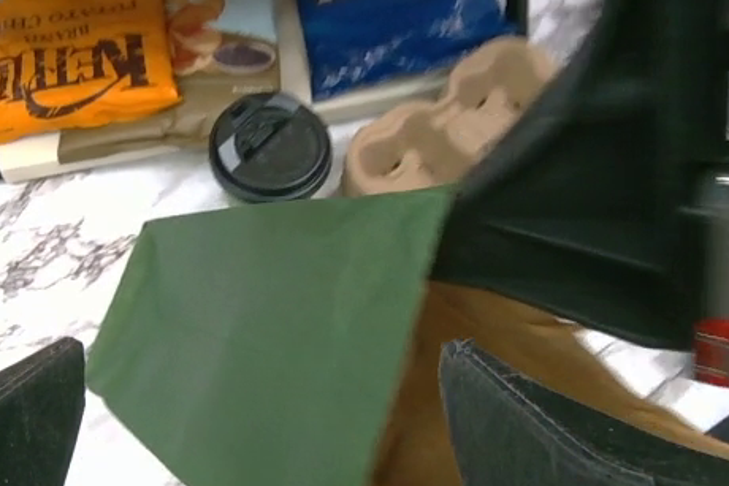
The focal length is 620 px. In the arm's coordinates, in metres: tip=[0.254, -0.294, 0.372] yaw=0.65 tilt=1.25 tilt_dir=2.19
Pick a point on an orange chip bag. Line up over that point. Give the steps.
Orange chip bag: pixel (80, 51)
Where the gripper would land: (255, 399)
Offset right in the image ≈ -0.143 m
Offset up in the image ≈ 0.318 m
Image right, in the arm's axes = (cos(yaw), sin(yaw)) = (cos(0.65), sin(0.65)) = (0.796, 0.605)
Image up, in the arm's axes = (-sin(yaw), cos(yaw)) = (-0.605, 0.796)
Move = offset right * image right + offset up * image up = -0.143 * (0.796, 0.605) + 0.318 * (-0.605, 0.796) = (-0.306, 0.167) m
New position = tip + move = (0.254, -0.294) + (-0.306, 0.167) = (-0.052, -0.127) m
Length of the move = sqrt((-0.306)^2 + 0.167^2) = 0.349 m
Lined up to begin with (within 0.02 m)? 0.349 >= 0.02, so no
